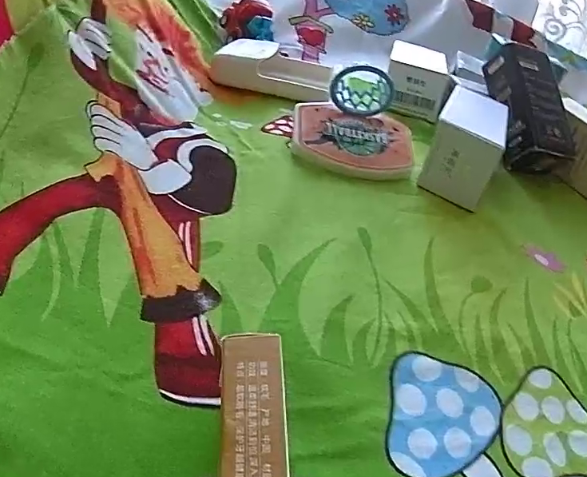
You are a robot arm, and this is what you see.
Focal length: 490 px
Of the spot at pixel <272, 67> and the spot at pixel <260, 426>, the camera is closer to the spot at pixel <260, 426>.
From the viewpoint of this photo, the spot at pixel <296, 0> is 0.427 meters away.
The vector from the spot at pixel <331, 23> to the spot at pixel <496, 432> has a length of 0.386 meters.
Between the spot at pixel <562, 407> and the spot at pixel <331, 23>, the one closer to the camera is the spot at pixel <562, 407>.
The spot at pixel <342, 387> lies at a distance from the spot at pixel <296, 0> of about 0.391 meters.
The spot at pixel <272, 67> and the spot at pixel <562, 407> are 0.232 meters apart.
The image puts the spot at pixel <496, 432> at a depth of 0.143 meters.
